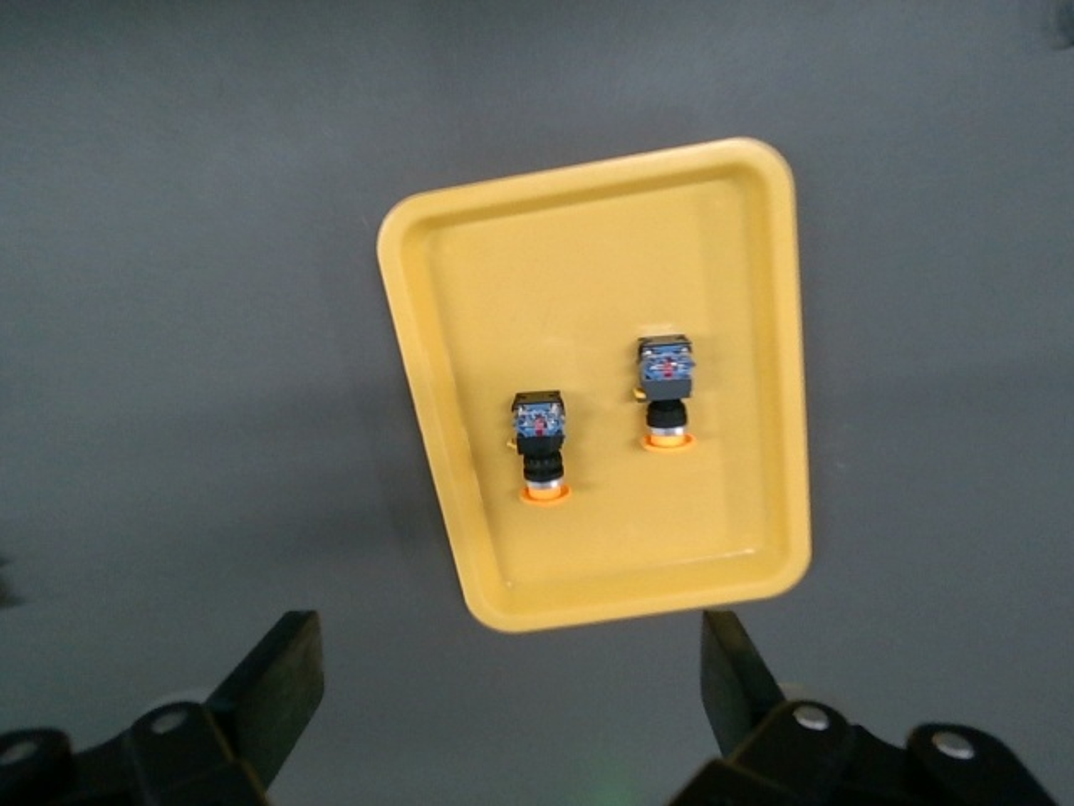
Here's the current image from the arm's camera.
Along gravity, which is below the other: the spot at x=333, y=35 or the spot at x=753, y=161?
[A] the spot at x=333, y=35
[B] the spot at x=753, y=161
[A]
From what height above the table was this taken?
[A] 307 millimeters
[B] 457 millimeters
[B]
